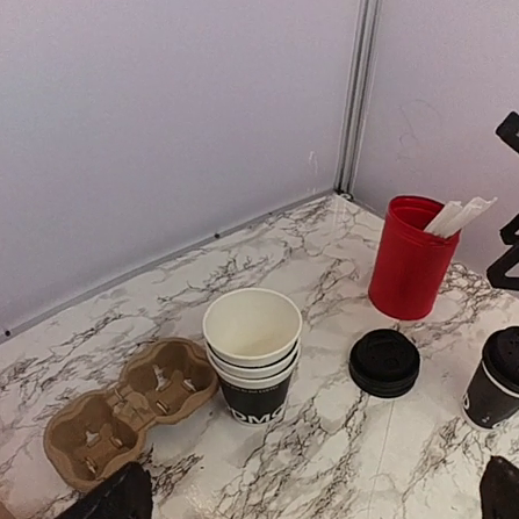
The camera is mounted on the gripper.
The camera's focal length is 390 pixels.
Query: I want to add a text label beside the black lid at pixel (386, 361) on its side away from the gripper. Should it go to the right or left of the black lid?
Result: right
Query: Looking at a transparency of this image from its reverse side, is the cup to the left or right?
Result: left
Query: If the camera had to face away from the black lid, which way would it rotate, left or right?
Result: left
